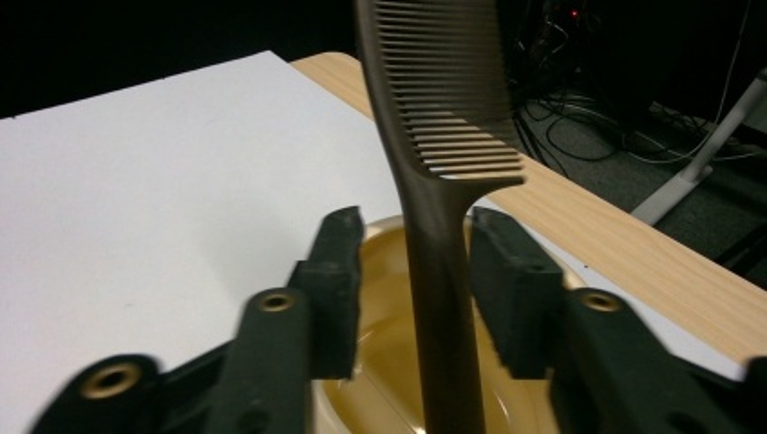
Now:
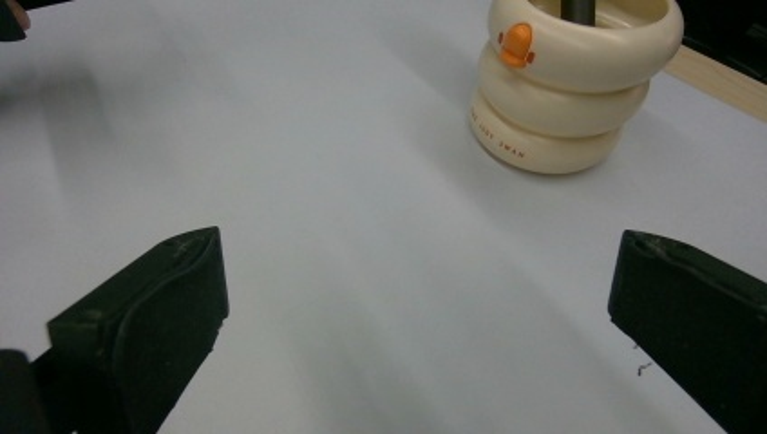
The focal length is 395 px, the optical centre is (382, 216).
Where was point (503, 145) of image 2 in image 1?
out of view
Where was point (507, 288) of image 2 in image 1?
out of view
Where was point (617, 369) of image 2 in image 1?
out of view
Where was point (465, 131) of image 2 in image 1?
out of view
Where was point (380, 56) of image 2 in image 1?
[194, 276]
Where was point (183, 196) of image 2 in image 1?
out of view
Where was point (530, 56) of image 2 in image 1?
out of view
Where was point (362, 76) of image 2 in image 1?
[153, 325]
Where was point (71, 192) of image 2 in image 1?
out of view
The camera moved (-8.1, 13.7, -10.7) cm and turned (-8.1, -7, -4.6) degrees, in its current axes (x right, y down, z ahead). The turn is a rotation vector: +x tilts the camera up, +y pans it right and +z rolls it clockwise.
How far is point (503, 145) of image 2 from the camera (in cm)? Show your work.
In image 1: out of view, so can't triangulate
Depth ≈ 25.4 cm
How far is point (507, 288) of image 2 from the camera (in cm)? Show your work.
In image 1: out of view, so can't triangulate
Depth ≈ 21.7 cm
